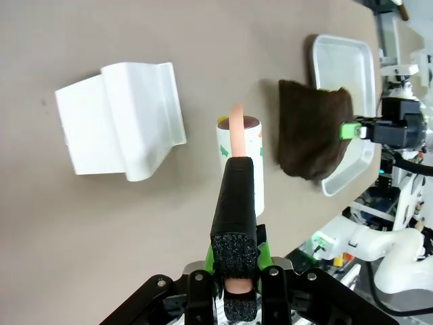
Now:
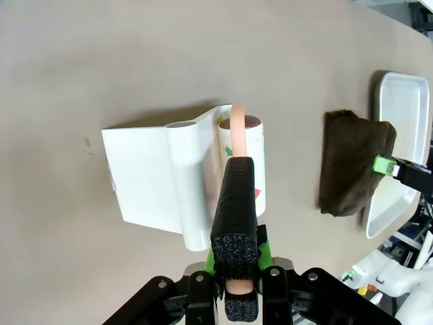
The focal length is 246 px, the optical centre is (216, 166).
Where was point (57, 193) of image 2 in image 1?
[18, 153]
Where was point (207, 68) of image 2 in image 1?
[143, 35]
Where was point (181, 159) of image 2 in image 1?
[115, 91]
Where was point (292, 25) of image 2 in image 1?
out of view
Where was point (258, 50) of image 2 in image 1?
[188, 18]
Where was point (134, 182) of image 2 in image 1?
[82, 131]
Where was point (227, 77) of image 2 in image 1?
[161, 41]
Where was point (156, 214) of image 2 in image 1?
[102, 158]
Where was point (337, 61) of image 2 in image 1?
[267, 26]
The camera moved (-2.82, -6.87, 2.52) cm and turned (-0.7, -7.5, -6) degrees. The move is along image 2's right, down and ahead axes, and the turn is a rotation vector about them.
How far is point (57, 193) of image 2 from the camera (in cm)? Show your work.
Match in image 1: (18, 153)
Lens distortion: too large to triangulate
Depth ≈ 22.0 cm
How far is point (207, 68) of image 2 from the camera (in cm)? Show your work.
Match in image 1: (143, 35)
Lens distortion: too large to triangulate
Depth ≈ 25.0 cm
